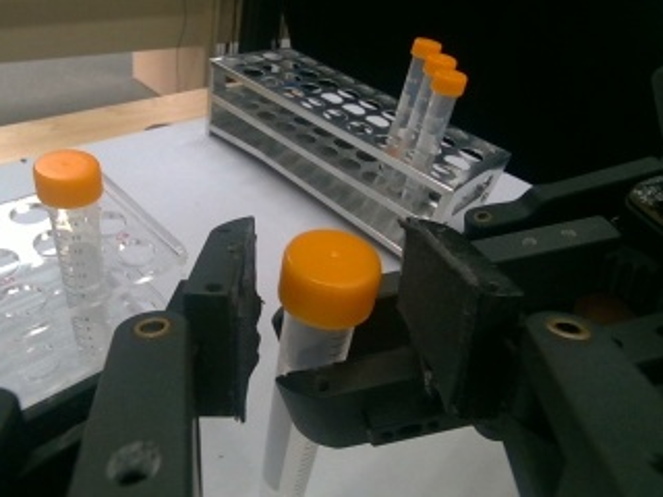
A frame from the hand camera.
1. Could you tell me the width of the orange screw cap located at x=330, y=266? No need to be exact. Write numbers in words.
Two centimetres.
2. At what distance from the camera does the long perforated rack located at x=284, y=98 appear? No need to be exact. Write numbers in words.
Thirty-six centimetres.
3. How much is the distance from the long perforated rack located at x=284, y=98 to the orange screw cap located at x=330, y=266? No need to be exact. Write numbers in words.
Twenty-nine centimetres.
